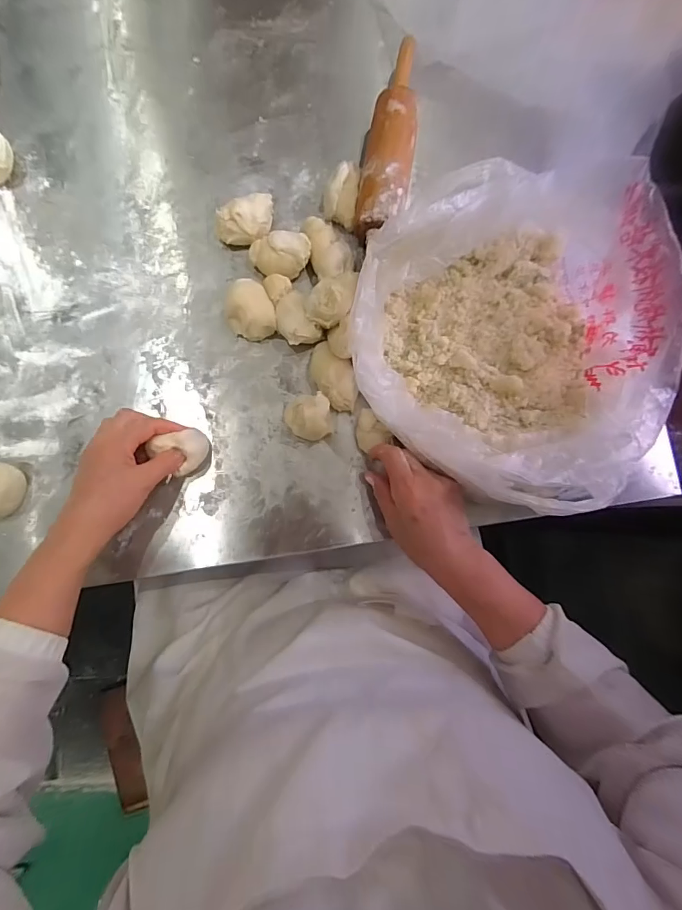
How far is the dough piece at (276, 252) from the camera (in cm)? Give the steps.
Edge pixels: (248, 254), (311, 254)
Actual size ≈ 7.0 cm
Size in the image = 311 − 248 = 63 px
Focal length ≈ 440 px
Distance = focal length × actual size ÷ size in the image = 440 × 7.0 ÷ 63 = 48.9 cm
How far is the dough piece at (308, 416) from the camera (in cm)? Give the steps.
Edge pixels: (283, 416), (332, 416)
Actual size ≈ 5.2 cm
Size in the image = 332 − 283 = 49 px
Distance = focal length × actual size ÷ size in the image = 440 × 5.2 ÷ 49 = 46.7 cm
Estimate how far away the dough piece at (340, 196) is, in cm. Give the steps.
Edge pixels: (345, 161), (336, 224)
Actual size ≈ 7.3 cm
Size in the image = √((345 − 336)² + (224 − 161)²) = 64 px
Distance = focal length × actual size ÷ size in the image = 440 × 7.3 ÷ 64 = 50.2 cm
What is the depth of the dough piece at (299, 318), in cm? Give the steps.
Edge pixels: (286, 293), (313, 344)
Actual size ≈ 6.3 cm
Size in the image = √((313 − 286)² + (344 − 293)²) = 58 px
Distance = focal length × actual size ÷ size in the image = 440 × 6.3 ÷ 58 = 47.8 cm
